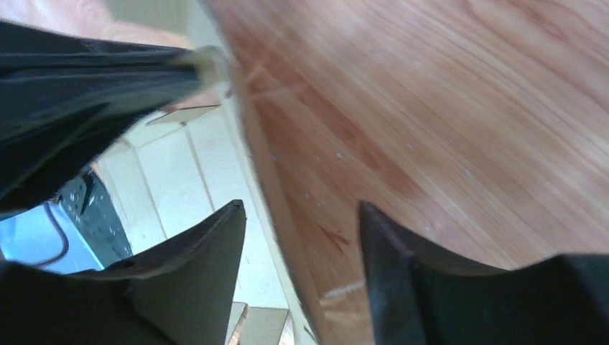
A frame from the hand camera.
quick check: the spot at pixel (224, 166) or the spot at pixel (91, 236) closer to cam?

spot at pixel (224, 166)

quick check: the spot at pixel (261, 66) or the spot at pixel (109, 290) closer to cam?

spot at pixel (109, 290)

quick check: the spot at pixel (489, 35) or the spot at pixel (253, 58) closer to cam?

spot at pixel (489, 35)

If I'm looking through this camera, how far away is the spot at pixel (69, 22) in centimetres? Number only.

32.3

